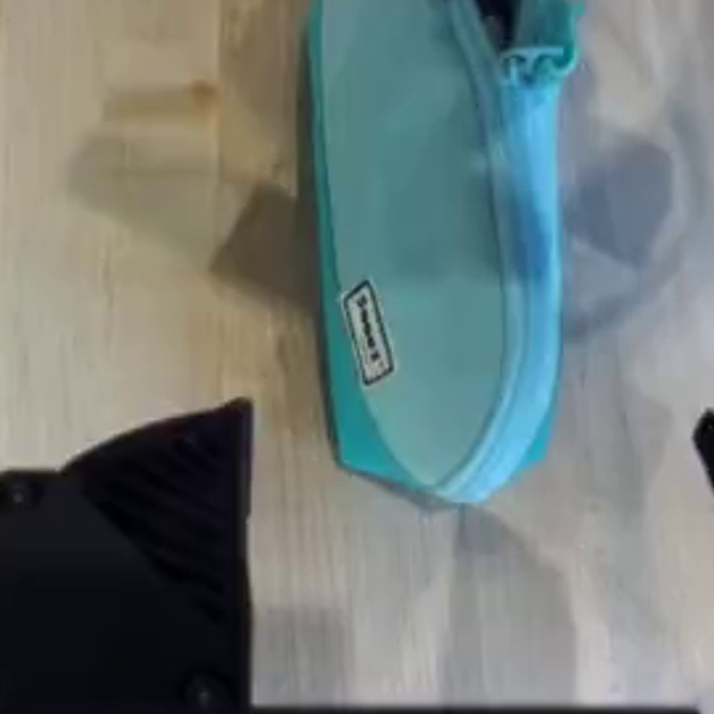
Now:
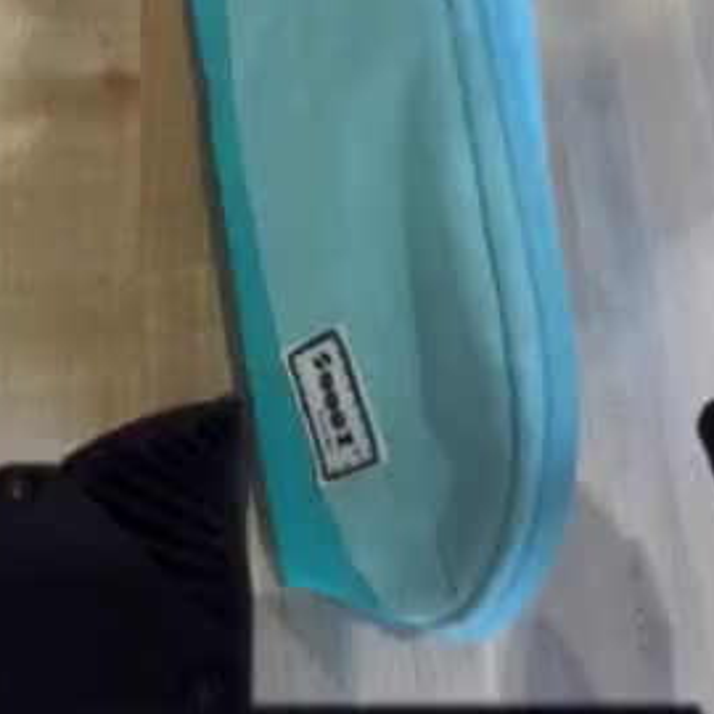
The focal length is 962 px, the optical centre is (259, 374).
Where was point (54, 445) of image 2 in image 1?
[158, 354]
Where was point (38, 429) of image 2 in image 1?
[147, 343]
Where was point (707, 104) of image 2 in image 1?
[667, 98]
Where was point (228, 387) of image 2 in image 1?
[283, 314]
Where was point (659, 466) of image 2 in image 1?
[612, 377]
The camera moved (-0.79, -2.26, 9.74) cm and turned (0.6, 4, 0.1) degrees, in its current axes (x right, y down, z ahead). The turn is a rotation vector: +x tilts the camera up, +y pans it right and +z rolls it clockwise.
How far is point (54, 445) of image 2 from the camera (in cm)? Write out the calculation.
In image 1: (158, 354)
Lens distortion: small
With the camera's turn undone = (158, 354) rotated by (-0.6, -4, -0.1) degrees = (89, 364)
Disparity in y = 364 − 445 = -81 px
Pixels from centre = 364 − 374 = -10 px
Depth = (focal length × move down − pixels from centre × move ahead) / disparity = (962 × (-2.26) − (-10) × 9.74) / (-81) = (-2174.12 − (-97.4)) / (-81) = -2076.72 / (-81) = 25.6 cm
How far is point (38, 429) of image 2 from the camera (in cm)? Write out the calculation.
In image 1: (147, 343)
Lens distortion: small
With the camera's turn undone = (147, 343) rotated by (-0.6, -4, -0.1) degrees = (78, 353)
Disparity in y = 353 − 429 = -76 px
Pixels from centre = 353 − 374 = -21 px
Depth = (focal length × move down − pixels from centre × move ahead) / disparity = (962 × (-2.26) − (-21) × 9.74) / (-76) = (-2174.12 − (-204.54)) / (-76) = -1969.58 / (-76) = 25.9 cm
